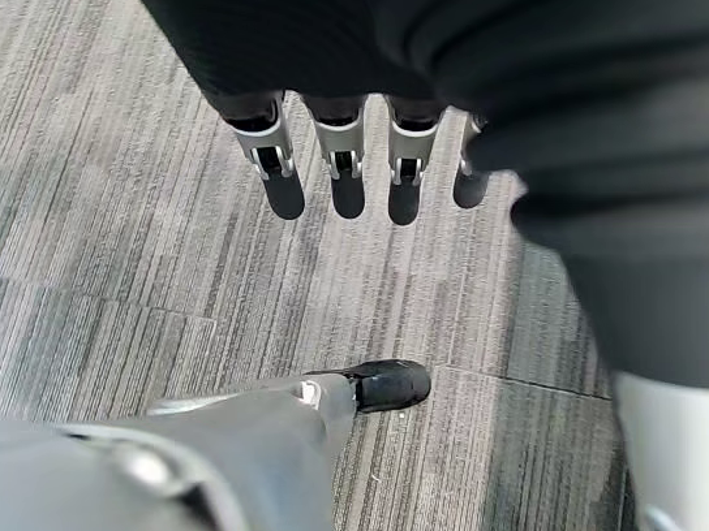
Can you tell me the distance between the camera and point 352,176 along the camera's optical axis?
0.178 meters

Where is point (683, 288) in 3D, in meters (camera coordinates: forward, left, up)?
(0.052, -0.045, -0.003)

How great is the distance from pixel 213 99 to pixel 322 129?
2.17 inches

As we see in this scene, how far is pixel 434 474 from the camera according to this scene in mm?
518

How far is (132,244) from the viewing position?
0.562 m

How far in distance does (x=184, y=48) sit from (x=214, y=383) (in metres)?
0.522

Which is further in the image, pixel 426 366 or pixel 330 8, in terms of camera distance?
pixel 426 366

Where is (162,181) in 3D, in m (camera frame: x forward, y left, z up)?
(0.573, 0.271, 0.119)

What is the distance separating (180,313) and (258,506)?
44.7 cm

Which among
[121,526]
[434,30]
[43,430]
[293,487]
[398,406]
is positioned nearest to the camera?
[434,30]

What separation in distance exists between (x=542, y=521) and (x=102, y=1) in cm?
97.4

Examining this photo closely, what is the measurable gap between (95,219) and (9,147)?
0.162 m

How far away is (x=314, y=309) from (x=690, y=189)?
0.514 metres

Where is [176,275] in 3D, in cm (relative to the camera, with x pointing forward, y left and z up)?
(55.6, 24.4, -1.4)

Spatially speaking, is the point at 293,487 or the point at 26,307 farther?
the point at 26,307

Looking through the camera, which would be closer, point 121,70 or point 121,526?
point 121,526

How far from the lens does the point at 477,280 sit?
1.781ft

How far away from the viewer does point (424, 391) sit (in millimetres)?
512

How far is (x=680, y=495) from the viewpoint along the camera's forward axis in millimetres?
61

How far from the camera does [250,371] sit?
21.17 inches

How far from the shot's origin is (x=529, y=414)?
51.8 centimetres

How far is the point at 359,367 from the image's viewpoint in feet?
1.726

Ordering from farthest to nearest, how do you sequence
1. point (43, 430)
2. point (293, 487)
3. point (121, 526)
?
point (293, 487) > point (43, 430) > point (121, 526)
